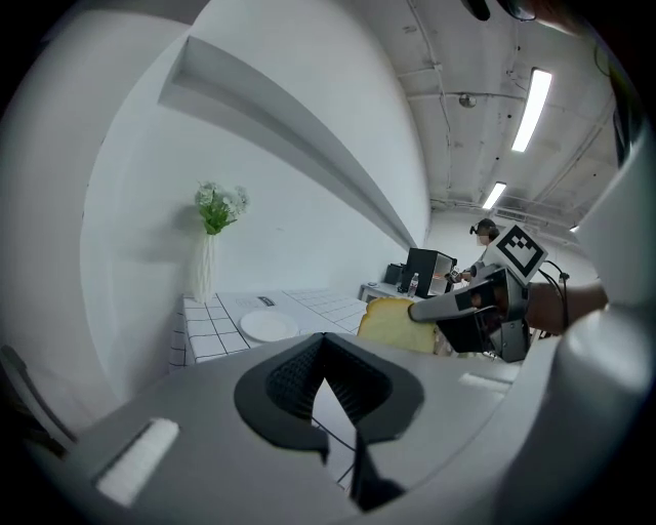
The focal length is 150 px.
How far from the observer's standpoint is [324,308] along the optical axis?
62.8 centimetres

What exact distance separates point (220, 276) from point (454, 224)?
503.2 cm

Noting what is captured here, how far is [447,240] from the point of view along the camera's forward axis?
356.4cm

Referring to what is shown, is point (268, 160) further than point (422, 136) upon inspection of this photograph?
No

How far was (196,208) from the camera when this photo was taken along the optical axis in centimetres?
38.1

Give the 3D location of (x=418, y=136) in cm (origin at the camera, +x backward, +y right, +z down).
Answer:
(-172.8, 138.3, -185.7)

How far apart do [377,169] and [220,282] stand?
1035 millimetres

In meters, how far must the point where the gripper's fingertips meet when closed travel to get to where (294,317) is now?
0.413

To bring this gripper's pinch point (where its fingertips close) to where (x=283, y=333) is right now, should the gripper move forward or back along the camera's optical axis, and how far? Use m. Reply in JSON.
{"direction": "forward", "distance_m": 0.255}

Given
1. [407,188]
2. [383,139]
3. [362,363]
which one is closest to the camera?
[362,363]

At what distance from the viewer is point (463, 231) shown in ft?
10.882

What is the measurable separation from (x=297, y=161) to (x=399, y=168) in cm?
103.3

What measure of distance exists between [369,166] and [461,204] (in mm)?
4180

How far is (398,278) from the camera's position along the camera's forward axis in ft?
5.870

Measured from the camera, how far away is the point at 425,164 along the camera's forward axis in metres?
2.369

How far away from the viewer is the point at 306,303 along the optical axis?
2.099ft

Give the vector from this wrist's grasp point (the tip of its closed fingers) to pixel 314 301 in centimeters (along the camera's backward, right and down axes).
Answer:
(-56.4, -6.1, 13.0)

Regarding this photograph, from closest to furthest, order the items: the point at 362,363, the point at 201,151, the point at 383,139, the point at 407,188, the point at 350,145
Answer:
the point at 362,363 < the point at 201,151 < the point at 350,145 < the point at 383,139 < the point at 407,188

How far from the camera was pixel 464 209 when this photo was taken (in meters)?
3.310

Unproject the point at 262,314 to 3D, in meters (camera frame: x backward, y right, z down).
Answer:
(-0.427, -0.188, 0.159)

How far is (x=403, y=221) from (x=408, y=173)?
543 millimetres

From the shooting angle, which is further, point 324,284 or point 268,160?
point 324,284

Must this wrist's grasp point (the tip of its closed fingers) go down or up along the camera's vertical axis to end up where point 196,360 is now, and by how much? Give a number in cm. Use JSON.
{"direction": "down", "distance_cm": 12.3}

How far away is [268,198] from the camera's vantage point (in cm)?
56.0

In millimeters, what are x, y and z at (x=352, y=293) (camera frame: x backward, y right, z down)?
(-1284, 221, 279)

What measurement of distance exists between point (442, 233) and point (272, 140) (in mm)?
4678

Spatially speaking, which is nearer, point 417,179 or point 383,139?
point 383,139
